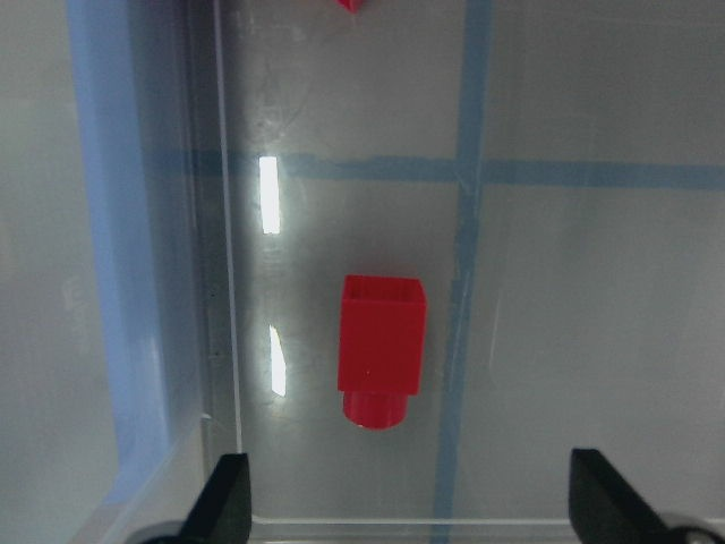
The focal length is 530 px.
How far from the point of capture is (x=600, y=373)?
235 millimetres

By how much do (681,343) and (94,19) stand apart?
0.826 feet

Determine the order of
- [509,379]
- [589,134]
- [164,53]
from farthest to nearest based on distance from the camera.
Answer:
[509,379] > [589,134] > [164,53]

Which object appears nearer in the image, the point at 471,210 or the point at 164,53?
the point at 164,53

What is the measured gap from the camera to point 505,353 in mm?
232

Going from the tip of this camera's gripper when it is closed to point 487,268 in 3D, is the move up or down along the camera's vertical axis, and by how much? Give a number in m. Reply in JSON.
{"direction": "up", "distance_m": 0.060}

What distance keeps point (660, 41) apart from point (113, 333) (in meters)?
0.22

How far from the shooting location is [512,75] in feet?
0.65

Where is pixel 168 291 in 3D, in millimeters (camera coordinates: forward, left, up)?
(199, 75, -7)

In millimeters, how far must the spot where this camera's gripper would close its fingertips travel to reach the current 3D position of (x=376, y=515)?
111

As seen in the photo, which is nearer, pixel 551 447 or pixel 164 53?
pixel 164 53

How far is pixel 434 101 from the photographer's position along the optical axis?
20.2 cm

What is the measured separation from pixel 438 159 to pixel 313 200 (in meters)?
0.05

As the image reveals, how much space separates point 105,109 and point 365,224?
102 mm

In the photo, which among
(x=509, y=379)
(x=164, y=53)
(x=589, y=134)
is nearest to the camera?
(x=164, y=53)

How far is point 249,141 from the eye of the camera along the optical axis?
0.20 meters

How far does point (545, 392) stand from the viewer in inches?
9.35

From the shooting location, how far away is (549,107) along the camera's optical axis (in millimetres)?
203

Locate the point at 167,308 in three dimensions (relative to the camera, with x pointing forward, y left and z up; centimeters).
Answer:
(19.9, 7.5, -1.3)

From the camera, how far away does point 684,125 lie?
20.5cm

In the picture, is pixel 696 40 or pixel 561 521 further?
pixel 561 521

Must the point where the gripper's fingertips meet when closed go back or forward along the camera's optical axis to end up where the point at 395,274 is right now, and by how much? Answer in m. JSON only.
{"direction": "forward", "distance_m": 0.061}

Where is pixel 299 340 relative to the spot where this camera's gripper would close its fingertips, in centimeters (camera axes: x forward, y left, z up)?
(6.8, 4.1, 2.9)

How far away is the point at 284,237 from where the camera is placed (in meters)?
0.22

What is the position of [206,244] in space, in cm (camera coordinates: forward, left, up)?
(21.6, 6.5, 1.2)

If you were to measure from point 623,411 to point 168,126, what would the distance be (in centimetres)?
22.9

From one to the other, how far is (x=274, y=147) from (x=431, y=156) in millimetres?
62
